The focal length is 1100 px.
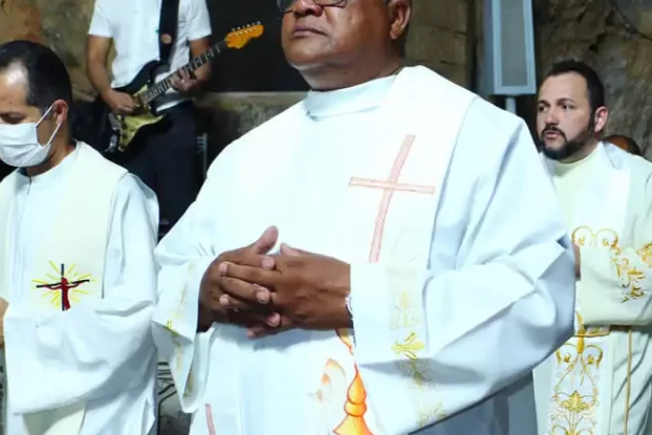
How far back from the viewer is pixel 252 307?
2241mm

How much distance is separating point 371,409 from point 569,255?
1.71ft

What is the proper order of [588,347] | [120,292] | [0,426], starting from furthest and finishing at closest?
[0,426]
[588,347]
[120,292]

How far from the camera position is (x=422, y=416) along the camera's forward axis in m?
2.14

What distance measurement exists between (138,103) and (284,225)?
3688mm

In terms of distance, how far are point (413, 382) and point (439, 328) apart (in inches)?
4.6

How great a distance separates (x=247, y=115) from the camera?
771 centimetres

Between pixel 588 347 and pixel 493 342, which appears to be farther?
pixel 588 347

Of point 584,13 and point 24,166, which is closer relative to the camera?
point 24,166

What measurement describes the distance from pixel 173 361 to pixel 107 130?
3.73 meters

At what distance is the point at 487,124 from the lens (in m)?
2.39

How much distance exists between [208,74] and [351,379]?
3.82m

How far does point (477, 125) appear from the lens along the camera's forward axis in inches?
94.1

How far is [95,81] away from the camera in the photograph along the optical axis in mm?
6206

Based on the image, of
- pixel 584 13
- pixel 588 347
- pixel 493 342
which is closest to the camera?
pixel 493 342

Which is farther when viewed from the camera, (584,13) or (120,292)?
(584,13)

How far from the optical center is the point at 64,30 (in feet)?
27.4

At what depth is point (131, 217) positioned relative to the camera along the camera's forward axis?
3.43 m

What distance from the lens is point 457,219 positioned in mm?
2304

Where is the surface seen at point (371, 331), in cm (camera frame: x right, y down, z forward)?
(9, 22, 214)

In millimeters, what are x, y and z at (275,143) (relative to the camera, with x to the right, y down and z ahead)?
(-120, -176, 2609)

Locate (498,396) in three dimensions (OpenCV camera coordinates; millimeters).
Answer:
(378, 393, 2393)

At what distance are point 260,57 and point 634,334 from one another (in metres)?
4.57
